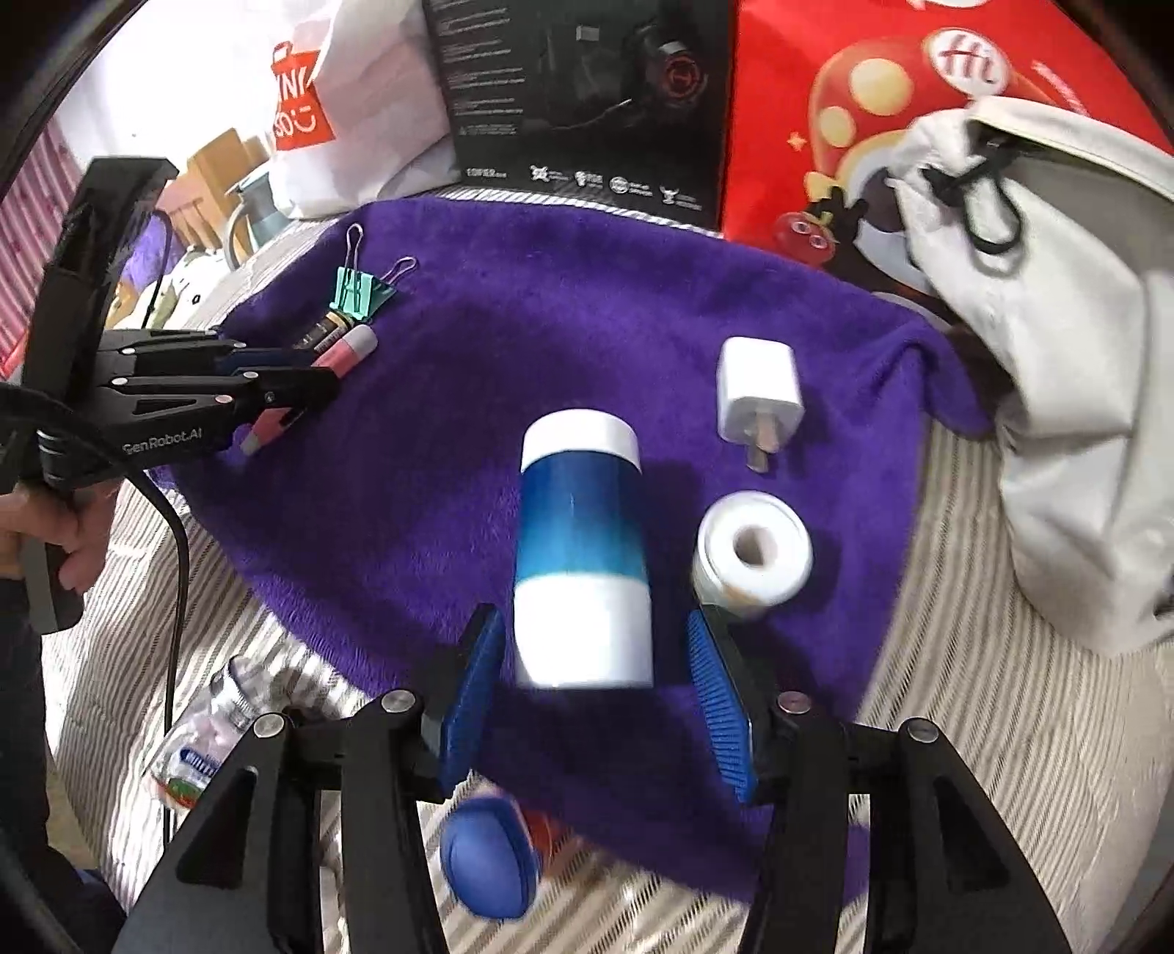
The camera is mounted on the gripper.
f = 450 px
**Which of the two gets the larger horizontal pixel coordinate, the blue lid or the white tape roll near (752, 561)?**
the white tape roll

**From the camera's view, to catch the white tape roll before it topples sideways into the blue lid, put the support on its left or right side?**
left

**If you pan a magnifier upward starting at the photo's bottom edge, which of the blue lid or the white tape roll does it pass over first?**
the blue lid

